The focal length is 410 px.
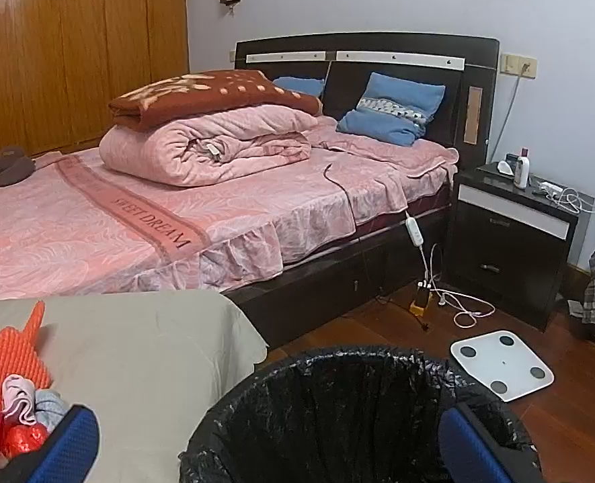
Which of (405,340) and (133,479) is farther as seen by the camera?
(405,340)

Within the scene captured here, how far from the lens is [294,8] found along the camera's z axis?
7.538ft

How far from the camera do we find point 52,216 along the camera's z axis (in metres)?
1.117

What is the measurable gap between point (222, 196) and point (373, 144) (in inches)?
30.61

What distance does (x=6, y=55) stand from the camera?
2334 millimetres

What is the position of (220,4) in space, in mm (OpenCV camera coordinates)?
(-568, -1906, 2840)

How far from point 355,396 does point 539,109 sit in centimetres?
155.3

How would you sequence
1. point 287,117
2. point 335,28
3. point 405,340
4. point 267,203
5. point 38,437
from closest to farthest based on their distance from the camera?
point 38,437
point 267,203
point 405,340
point 287,117
point 335,28

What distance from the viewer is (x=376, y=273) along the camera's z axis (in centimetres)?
146.1

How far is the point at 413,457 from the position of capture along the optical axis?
0.445m

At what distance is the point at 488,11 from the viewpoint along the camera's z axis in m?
1.461

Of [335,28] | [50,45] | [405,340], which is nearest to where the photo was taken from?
[405,340]

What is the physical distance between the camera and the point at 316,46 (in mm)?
2229

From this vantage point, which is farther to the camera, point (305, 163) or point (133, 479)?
point (305, 163)

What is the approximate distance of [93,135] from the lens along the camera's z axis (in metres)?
3.071

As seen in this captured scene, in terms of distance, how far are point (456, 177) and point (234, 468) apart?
1.388 metres

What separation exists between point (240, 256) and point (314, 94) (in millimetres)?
1451

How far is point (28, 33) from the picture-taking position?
94.13 inches

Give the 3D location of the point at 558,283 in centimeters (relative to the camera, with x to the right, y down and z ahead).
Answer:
(91.4, 11.4, 122.6)

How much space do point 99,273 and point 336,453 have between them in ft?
2.139

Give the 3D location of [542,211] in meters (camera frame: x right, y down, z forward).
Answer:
(0.830, -0.125, 1.221)

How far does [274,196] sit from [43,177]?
1.171 meters

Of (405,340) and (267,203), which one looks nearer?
(267,203)
